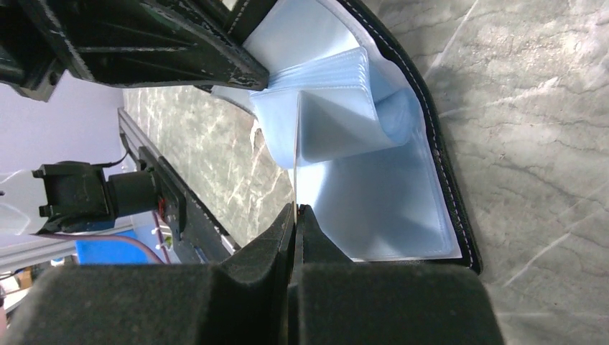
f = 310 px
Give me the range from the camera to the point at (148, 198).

44.6 cm

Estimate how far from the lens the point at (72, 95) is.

60.0 cm

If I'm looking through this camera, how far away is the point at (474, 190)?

12.3 cm

